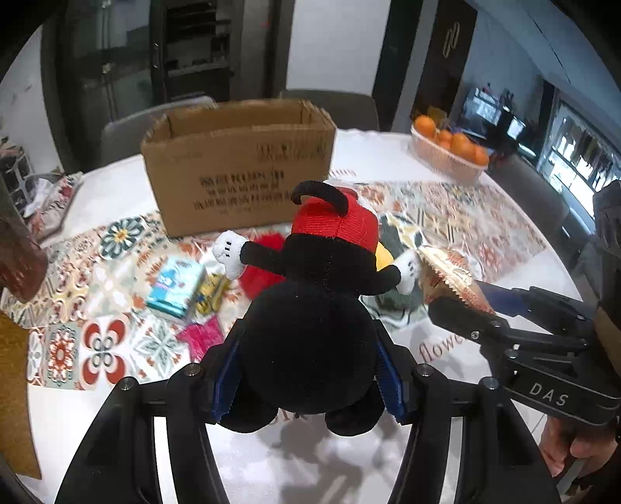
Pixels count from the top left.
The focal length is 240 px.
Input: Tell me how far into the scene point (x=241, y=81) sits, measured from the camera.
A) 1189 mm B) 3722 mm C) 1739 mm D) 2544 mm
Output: A
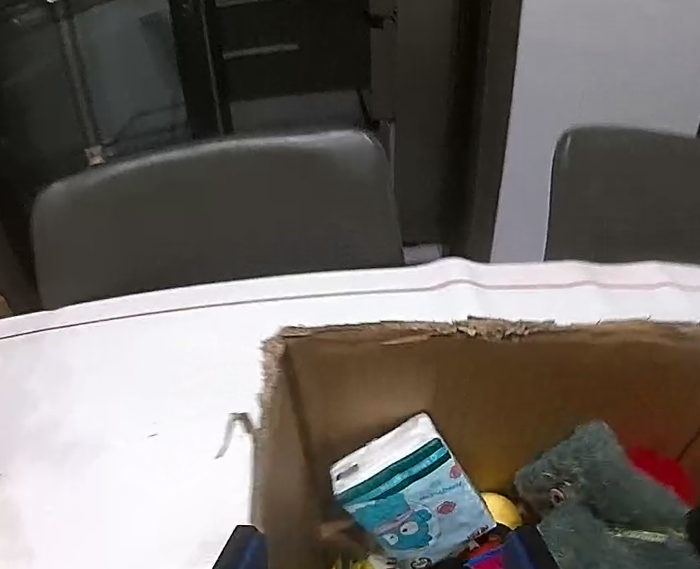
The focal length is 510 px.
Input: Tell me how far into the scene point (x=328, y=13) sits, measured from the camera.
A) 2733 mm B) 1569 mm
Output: A
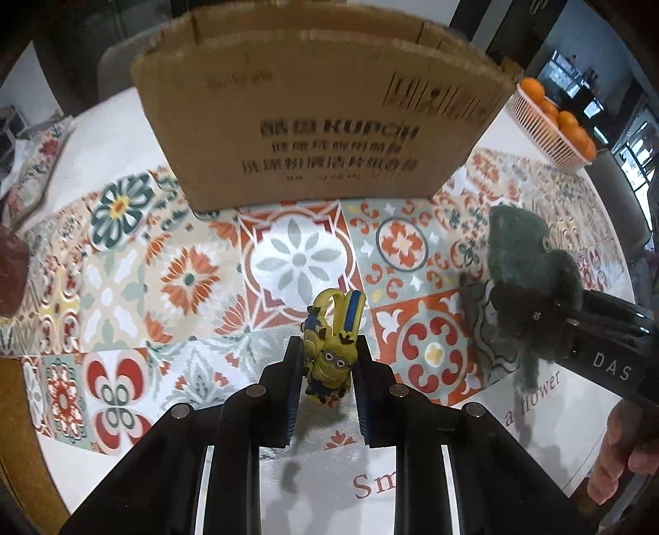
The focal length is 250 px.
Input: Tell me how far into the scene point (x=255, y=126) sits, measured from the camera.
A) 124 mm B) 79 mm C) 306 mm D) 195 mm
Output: A
